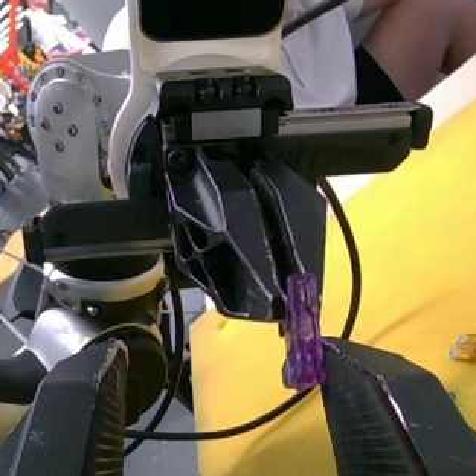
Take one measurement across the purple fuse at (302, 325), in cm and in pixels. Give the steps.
True size ~ 1.8 cm
Edges: (301, 273), (304, 388)
Size in pixels = sqrt((304 - 301)**2 + (388 - 273)**2) = 115 px
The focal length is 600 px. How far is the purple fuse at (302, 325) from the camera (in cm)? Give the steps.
Distance from the camera = focal length * true size / size in pixels = 600 * 1.8 / 115 = 9.4 cm
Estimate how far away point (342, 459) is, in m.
0.09
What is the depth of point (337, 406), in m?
0.09
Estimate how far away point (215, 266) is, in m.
0.12
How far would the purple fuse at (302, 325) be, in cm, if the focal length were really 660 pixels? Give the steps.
Distance from the camera = focal length * true size / size in pixels = 660 * 1.8 / 115 = 10.3 cm
